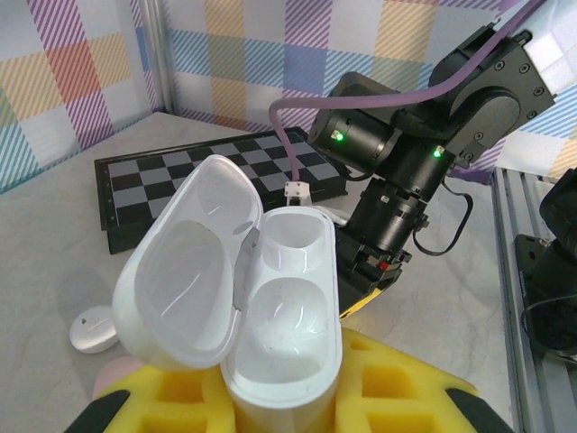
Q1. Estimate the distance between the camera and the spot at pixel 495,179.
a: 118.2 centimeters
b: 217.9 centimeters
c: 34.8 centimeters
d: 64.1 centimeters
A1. d

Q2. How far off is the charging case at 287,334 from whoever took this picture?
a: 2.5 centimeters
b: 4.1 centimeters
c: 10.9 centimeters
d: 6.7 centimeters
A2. d

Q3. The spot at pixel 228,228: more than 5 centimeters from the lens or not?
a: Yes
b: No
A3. a

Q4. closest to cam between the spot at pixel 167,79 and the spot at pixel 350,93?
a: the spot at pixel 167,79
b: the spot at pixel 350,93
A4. b

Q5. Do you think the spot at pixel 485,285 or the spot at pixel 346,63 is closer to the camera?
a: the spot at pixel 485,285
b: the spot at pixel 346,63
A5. a

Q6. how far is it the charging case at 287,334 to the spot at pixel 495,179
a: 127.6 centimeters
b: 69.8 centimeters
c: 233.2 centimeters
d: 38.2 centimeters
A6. b

